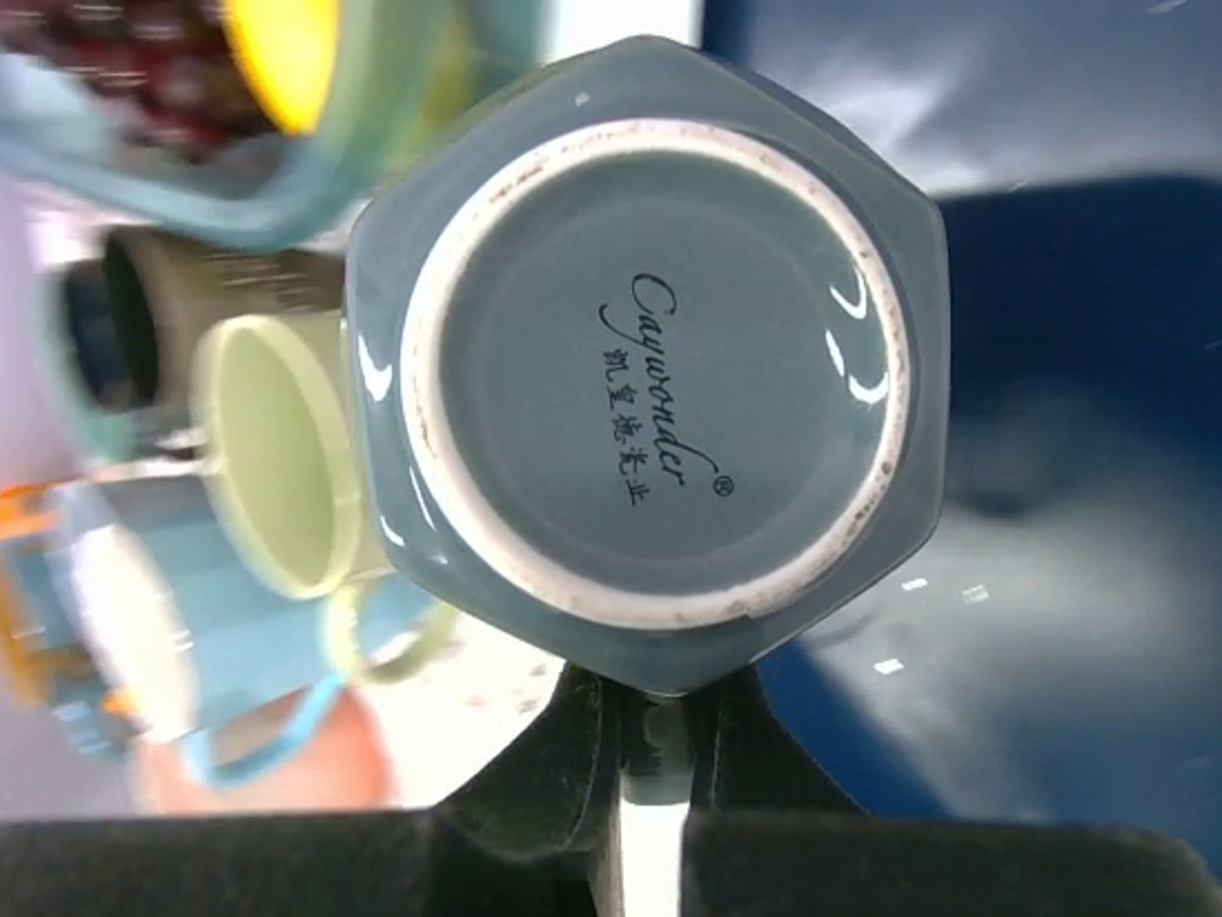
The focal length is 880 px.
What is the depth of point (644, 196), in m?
0.09
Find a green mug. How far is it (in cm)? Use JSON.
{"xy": [283, 468], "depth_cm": 30.2}
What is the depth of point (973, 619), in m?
0.23
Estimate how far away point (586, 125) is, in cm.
8.7
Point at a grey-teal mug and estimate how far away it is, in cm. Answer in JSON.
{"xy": [648, 306], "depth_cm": 9.3}
